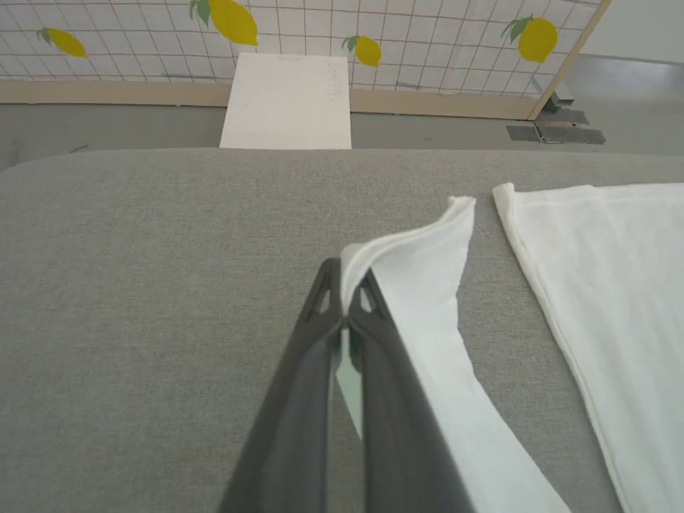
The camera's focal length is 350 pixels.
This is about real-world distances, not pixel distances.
How far apart, point to point, are the spot at pixel (40, 199) and the spot at pixel (263, 201)? Answer: They're about 0.183m apart.
What is the Euclidean distance between the spot at pixel (514, 132) and the spot at pixel (422, 196)? Answer: Roughly 0.718m in a straight line.
Which is at less depth: the spot at pixel (183, 65) or the spot at pixel (422, 196)? Answer: the spot at pixel (422, 196)
Is the spot at pixel (587, 330) in excess of 0.15m from the lens? True or false? Answer: True
How far into the scene is the spot at pixel (514, 132), counting from the camera? Answer: About 0.848m.
What's the front-to-back distance from the spot at pixel (657, 368) to the spot at pixel (40, 199), relative to the camera? Answer: Just about 0.047m.
Camera-to-spot at pixel (263, 201) range? Answer: Around 0.268m.
